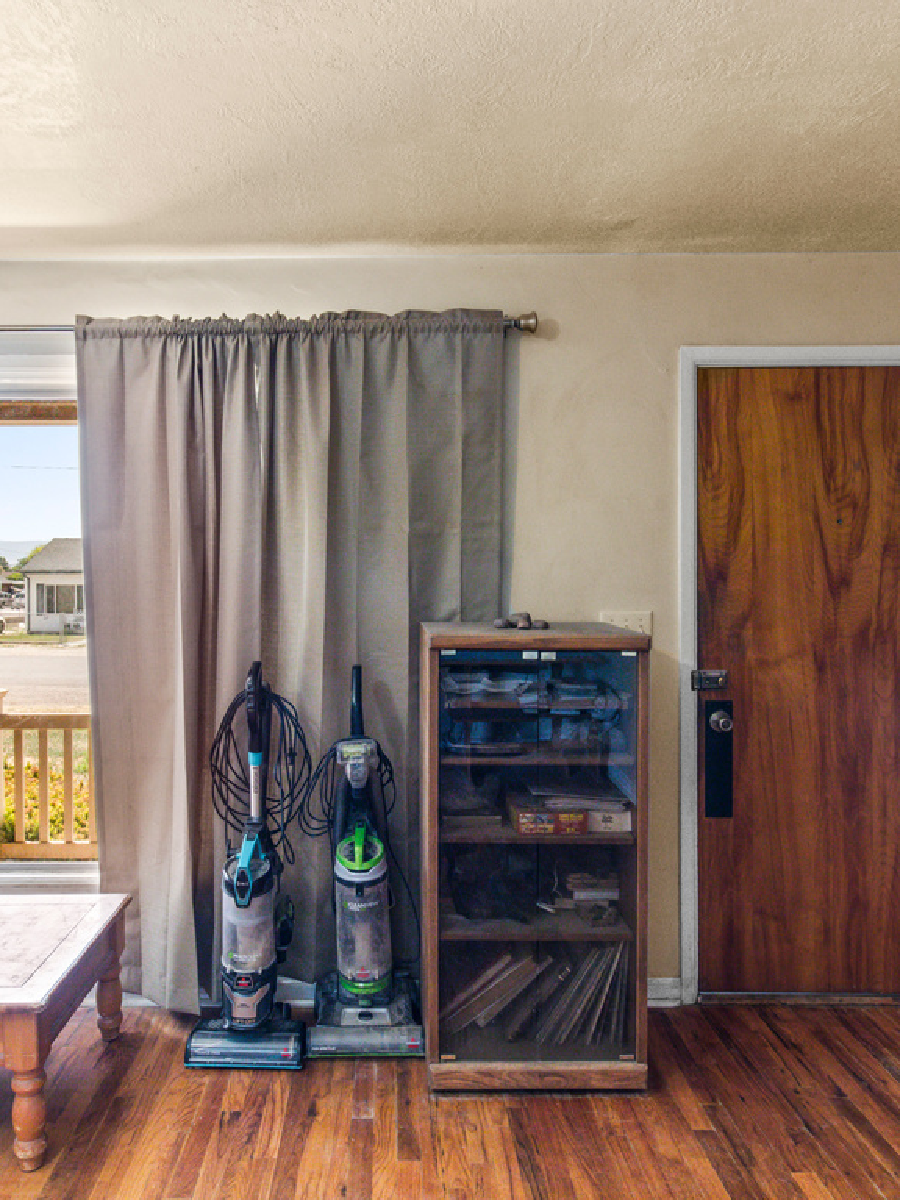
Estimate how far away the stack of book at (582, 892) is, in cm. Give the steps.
Edge pixels: (553, 891), (619, 887)
Actual size ≈ 18.2 cm
Apparent size = √((619 - 553)² + (891 - 887)²) = 66 px
Focal length ≈ 810 px
Distance from the camera = focal length × actual size / apparent size = 810 × 18.2 / 66 = 223.4 cm
